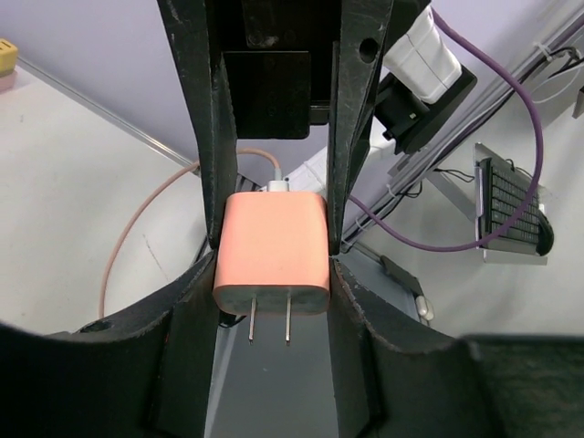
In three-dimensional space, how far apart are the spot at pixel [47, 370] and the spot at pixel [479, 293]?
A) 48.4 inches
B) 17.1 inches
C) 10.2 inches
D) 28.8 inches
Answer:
A) 48.4 inches
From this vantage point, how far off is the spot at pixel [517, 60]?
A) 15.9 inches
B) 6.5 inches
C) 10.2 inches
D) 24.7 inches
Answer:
D) 24.7 inches
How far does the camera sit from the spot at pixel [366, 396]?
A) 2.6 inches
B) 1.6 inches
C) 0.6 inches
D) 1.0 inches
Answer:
A) 2.6 inches
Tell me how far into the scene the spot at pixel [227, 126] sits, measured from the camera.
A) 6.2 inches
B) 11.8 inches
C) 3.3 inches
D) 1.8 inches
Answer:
A) 6.2 inches
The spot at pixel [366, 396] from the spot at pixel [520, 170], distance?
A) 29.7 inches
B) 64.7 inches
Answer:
A) 29.7 inches
